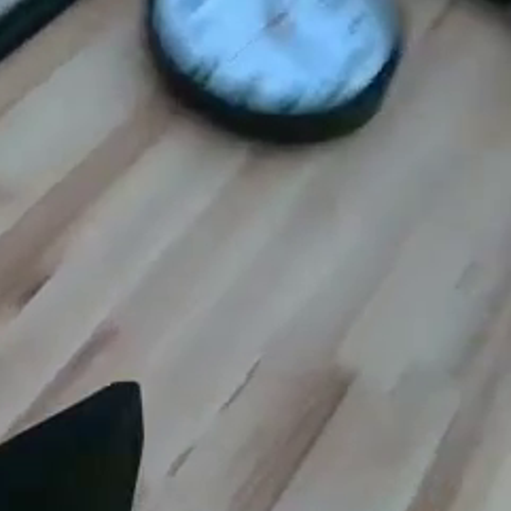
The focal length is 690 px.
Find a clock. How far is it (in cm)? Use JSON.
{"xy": [272, 26], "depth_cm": 55.3}
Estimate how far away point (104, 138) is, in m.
0.513
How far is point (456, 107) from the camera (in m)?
0.608
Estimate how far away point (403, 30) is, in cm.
64.2
